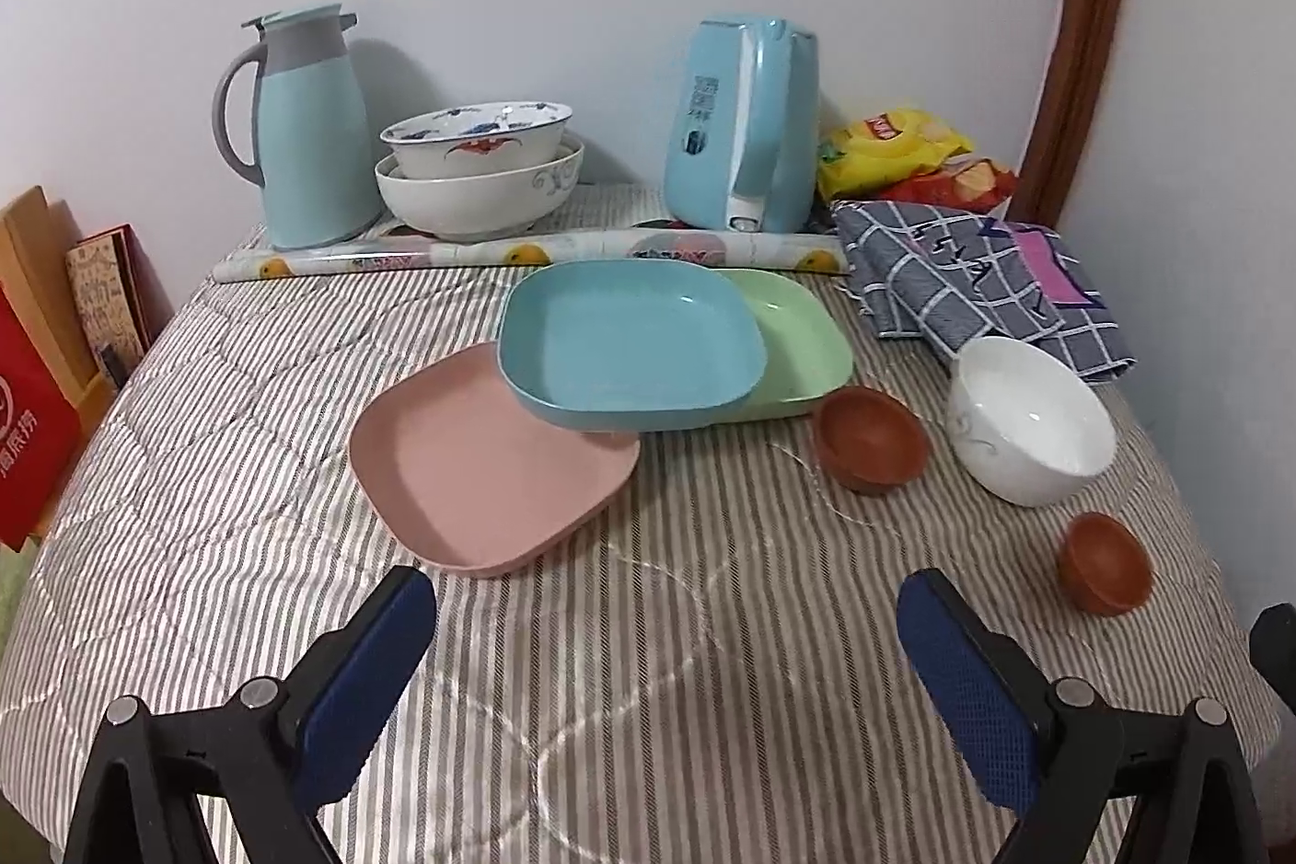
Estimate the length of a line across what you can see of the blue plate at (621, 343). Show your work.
Physical size ≈ 14.4 cm
Opposite edges: (498, 345), (764, 345)
Size in the image = 764 - 498 = 266 px
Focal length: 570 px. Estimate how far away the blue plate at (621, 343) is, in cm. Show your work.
Depth = focal length × physical size / size in the image = 570 × 14.4 / 266 = 30.9 cm
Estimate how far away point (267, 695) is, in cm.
6.2
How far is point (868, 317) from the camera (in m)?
0.43
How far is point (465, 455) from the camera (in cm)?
30.3
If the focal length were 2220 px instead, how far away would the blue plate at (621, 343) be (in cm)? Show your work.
Depth = focal length × physical size / size in the image = 2220 × 14.4 / 266 = 120.2 cm
